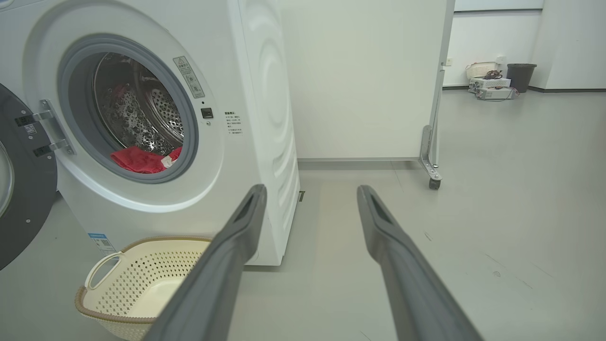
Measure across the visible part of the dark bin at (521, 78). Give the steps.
True size ~ 27.3 cm
Edge pixels: (507, 78), (530, 78)
Apparent size = 530 - 507 = 23 px
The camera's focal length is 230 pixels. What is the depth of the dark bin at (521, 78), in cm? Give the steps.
Distance = focal length * true size / apparent size = 230 * 27.3 / 23 = 273.0 cm
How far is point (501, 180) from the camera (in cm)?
98.0
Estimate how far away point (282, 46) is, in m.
0.71
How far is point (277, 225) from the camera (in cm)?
63.1
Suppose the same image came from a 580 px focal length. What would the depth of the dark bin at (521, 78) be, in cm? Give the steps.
Distance = focal length * true size / apparent size = 580 * 27.3 / 23 = 688.4 cm
